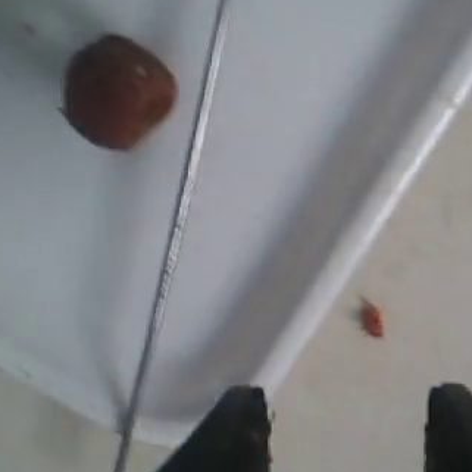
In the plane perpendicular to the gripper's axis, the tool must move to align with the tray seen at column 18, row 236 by three inches to the left and zero inches up.
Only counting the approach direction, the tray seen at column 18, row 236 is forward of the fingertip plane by three inches.
